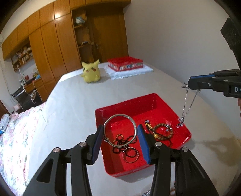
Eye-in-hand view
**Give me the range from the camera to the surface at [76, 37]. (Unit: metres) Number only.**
1.547

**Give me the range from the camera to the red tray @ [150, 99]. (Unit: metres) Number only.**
0.369

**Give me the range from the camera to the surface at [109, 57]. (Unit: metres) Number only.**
2.467

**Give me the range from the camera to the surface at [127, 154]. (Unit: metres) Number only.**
0.250

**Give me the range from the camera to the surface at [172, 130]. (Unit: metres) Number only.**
0.282

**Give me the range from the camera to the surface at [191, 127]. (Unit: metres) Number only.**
0.279

